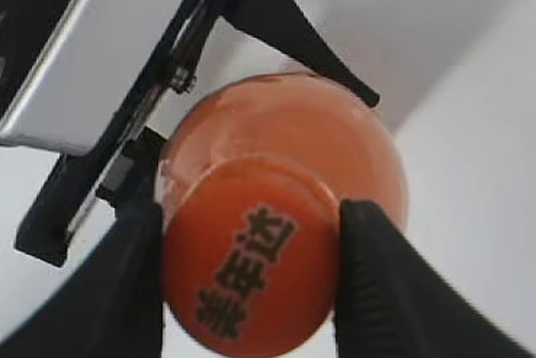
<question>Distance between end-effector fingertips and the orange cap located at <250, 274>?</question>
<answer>11 mm</answer>
